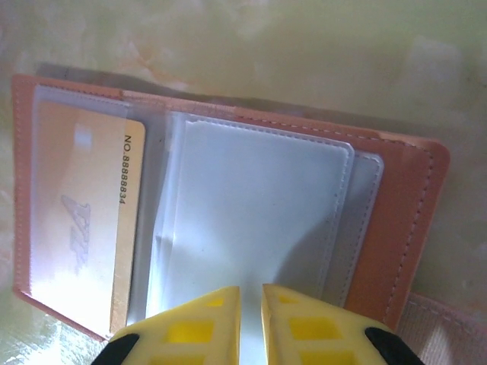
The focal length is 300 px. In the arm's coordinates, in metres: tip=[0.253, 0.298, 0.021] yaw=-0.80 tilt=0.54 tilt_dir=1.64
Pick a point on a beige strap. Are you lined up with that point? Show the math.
Beige strap: pixel (445, 338)
Where the gripper would land: (258, 290)
Offset right in the image ≈ 0.053 m
Offset up in the image ≈ -0.006 m
Image right, in the arm's axes = (cos(yaw), sin(yaw)) = (cos(-0.80), sin(-0.80)) = (0.697, -0.717)
Image up, in the arm's axes = (-sin(yaw), cos(yaw)) = (0.717, 0.697)
Move = offset right · image right + offset up · image up = 0.053 · (0.697, -0.717) + (-0.006) · (0.717, 0.697) = (0.033, -0.042) m
Target = tip + move = (0.253, 0.298) + (0.033, -0.042) = (0.286, 0.256) m
Length of the move = √(0.033² + (-0.042)²) = 0.053 m
Lined up (within 0.02 m)? 0.053 ≥ 0.02, so no
